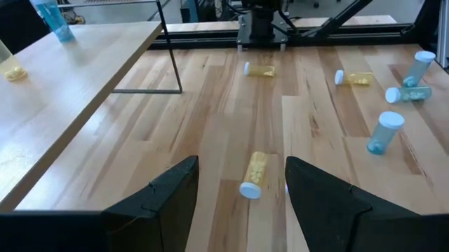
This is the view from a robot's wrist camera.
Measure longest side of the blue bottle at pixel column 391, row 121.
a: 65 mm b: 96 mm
a: 65 mm

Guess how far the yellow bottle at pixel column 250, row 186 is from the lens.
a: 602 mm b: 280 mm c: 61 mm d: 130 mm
b: 280 mm

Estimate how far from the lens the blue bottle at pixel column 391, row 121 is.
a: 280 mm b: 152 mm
a: 280 mm

